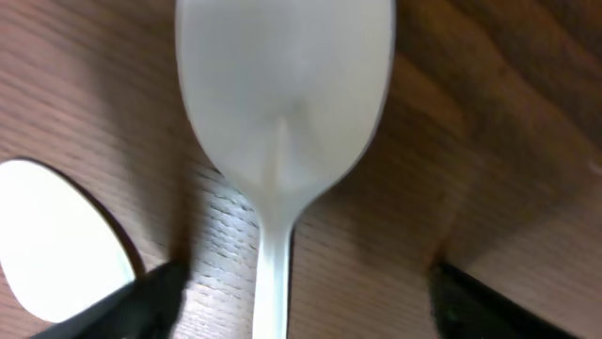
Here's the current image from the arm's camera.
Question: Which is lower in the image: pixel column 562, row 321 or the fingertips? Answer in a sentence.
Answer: In the image, pixel column 562, row 321 appears lower than the fingertips.

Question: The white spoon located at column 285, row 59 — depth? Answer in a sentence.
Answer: I'd say 64 mm.

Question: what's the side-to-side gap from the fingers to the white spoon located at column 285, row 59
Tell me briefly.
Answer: 3 mm left, approximately.

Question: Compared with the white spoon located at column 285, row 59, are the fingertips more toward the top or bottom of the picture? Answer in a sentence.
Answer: The fingertips are nearer the bottom of the picture than the white spoon located at column 285, row 59.

